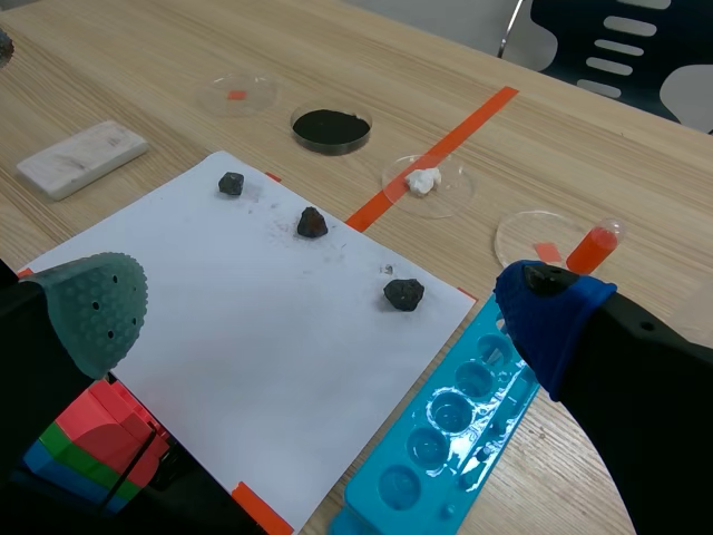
**Find the depth of the dark grey rock @ (404, 292). Round it.**
It's 33 cm away.

**Distance of the white paper sheet @ (273, 357) relative to the dark grey rock @ (404, 292)? Round it.**
11 cm or so.

**How wide do my fingers need to spread to hold the dark grey rock @ (404, 292)? Round it.**
Roughly 3 cm.

